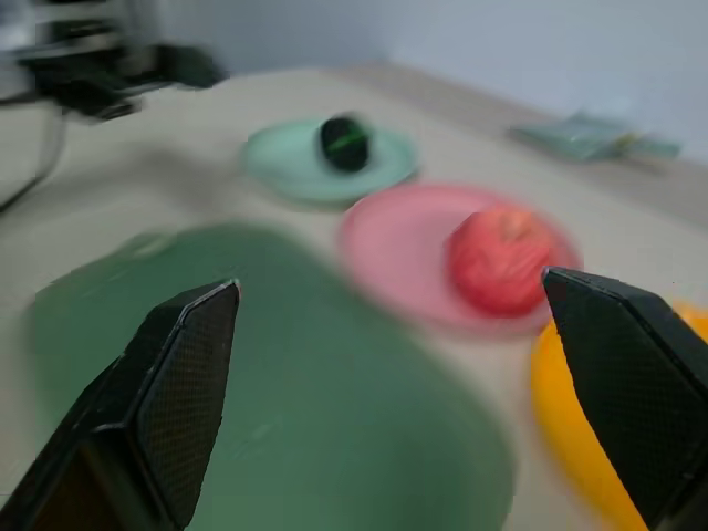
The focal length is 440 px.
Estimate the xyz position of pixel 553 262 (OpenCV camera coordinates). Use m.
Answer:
(0.160, -0.002, 0.340)

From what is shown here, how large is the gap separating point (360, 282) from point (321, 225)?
0.089m

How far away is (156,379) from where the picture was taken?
0.062m

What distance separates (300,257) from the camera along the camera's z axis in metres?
0.363

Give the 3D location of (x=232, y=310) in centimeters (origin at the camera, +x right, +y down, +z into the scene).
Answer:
(-2.6, 1.0, 9.7)

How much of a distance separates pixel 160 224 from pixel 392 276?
214mm

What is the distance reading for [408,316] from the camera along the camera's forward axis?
1.028 ft

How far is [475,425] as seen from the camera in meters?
0.250

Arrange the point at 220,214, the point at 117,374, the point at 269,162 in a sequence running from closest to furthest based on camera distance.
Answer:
the point at 117,374 → the point at 220,214 → the point at 269,162

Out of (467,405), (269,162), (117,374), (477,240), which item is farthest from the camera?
(269,162)

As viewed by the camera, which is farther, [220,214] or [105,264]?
[220,214]

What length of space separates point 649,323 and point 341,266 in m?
0.292

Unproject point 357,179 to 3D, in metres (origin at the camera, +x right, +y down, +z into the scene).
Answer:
(0.010, -0.093, 0.479)

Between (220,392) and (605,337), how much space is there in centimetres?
7.2

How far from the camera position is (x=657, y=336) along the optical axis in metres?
0.066

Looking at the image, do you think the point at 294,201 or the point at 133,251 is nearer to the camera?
the point at 133,251

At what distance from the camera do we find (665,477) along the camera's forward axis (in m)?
0.063

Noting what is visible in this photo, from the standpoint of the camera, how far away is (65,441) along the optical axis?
0.179 feet

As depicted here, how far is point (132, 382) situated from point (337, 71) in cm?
88.0

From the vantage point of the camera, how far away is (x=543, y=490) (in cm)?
22.2

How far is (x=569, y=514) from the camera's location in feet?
0.701

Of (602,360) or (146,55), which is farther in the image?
(146,55)
